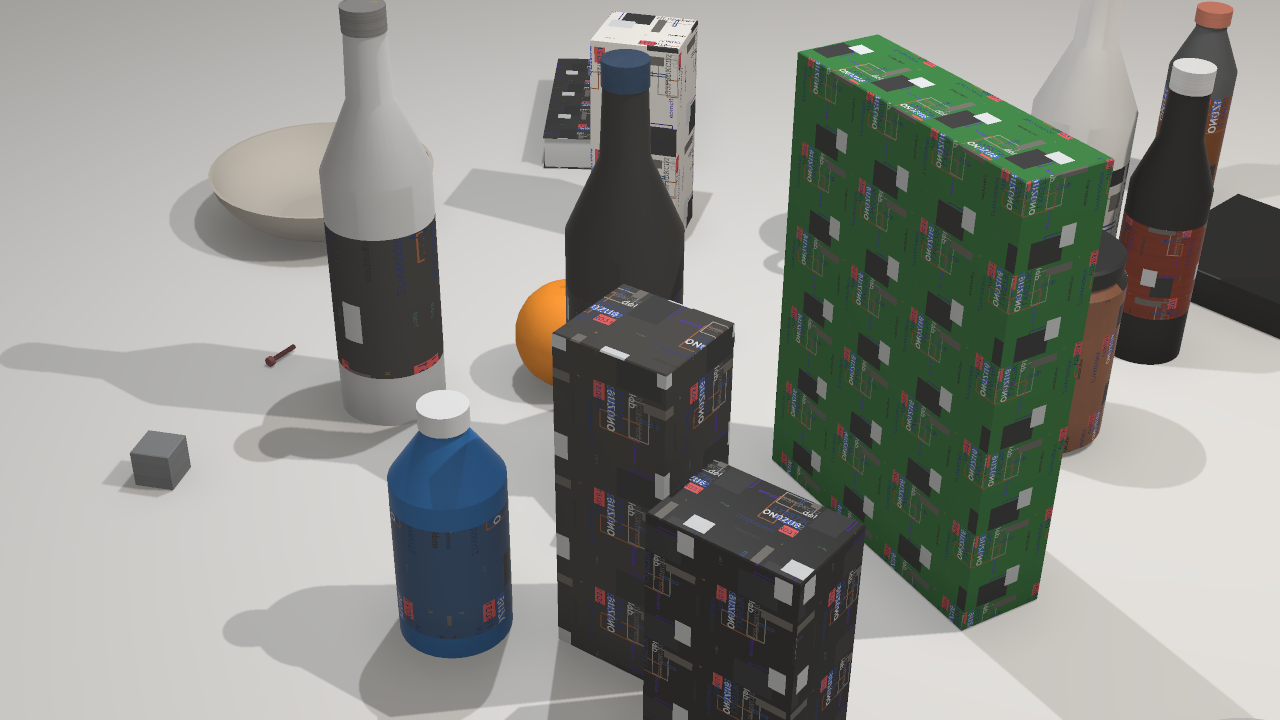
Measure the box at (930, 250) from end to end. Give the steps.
Real size ≈ 30.9 cm
Opposite edges: (877, 554), (961, 78)
Size in pixels = √((961 - 877)² + (554 - 78)²) = 483 px
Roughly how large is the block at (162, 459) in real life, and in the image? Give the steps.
Real size ≈ 4.0 cm
Opposite edges: (130, 455), (190, 464)
Size in pixels = √((190 - 130)² + (464 - 455)²) = 61 px
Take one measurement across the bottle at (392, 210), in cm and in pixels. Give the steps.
Real size ≈ 7.4 cm
Opposite edges: (324, 217), (434, 206)
Size in pixels = √((434 - 324)² + (217 - 206)²) = 111 px
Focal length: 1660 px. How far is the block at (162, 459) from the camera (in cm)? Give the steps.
Distance = focal length × real size / size in pixels = 1660 × 4.0 / 61 = 108.9 cm
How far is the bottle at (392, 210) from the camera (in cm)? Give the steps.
Distance = focal length × real size / size in pixels = 1660 × 7.4 / 111 = 110.7 cm
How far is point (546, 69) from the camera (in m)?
1.759
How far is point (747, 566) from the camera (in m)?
0.809
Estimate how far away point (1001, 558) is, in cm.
99.5
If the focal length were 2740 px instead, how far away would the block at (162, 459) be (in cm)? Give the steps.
Distance = focal length × real size / size in pixels = 2740 × 4.0 / 61 = 179.7 cm
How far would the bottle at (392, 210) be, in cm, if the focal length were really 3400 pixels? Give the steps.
Distance = focal length × real size / size in pixels = 3400 × 7.4 / 111 = 226.7 cm
